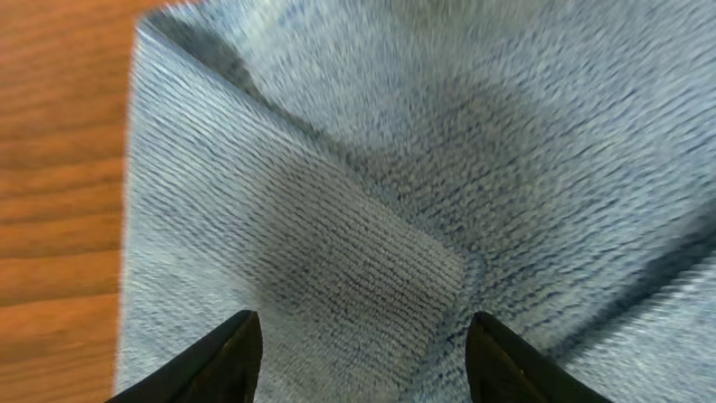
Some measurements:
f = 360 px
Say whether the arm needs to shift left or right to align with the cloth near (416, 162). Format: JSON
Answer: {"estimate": "right"}
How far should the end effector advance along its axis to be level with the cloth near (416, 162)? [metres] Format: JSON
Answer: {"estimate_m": 0.034}
